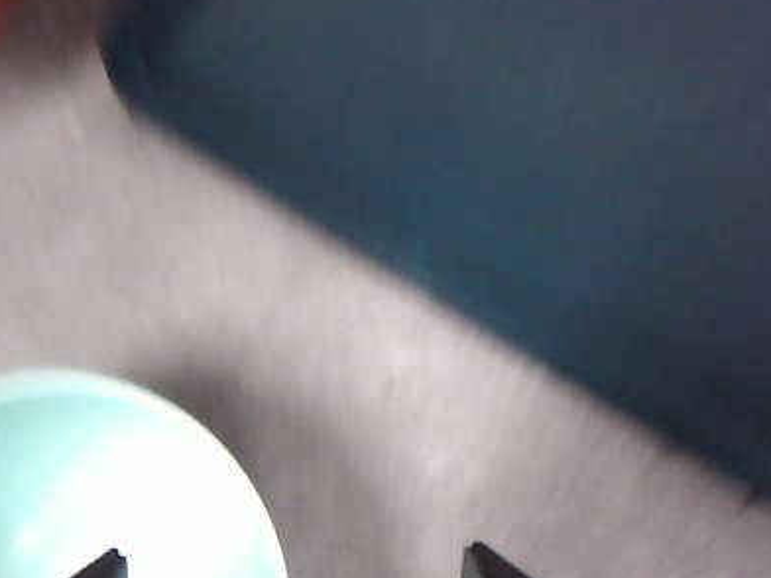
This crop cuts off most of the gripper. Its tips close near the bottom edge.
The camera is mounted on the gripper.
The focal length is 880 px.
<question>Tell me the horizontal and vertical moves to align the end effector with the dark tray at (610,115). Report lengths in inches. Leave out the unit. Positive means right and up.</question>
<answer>3.8, 1.8</answer>
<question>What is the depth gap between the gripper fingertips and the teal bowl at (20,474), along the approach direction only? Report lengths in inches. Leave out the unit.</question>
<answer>4.3</answer>
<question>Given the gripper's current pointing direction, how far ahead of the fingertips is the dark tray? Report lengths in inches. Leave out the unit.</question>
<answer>6.8</answer>
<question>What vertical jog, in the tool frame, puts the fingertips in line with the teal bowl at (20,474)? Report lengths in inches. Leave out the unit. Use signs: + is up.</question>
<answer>-1.7</answer>
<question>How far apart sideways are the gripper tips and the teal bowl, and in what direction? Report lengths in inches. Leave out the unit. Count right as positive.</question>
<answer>-2.9</answer>
